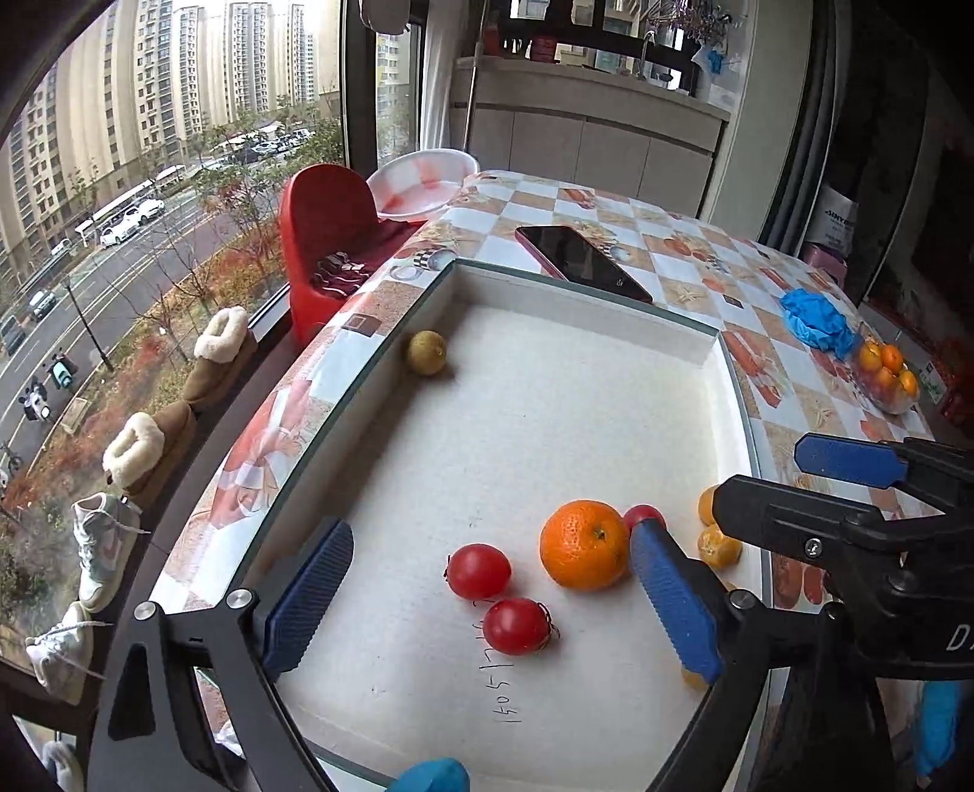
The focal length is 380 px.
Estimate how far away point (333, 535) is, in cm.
9.6
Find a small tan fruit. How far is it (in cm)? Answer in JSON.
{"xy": [427, 348], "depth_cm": 21.1}
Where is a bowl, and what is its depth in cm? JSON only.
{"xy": [414, 185], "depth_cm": 115.7}
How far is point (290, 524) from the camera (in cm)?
13.6
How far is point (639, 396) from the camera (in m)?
0.232
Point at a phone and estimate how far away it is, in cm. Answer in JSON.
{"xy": [559, 248], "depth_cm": 35.3}
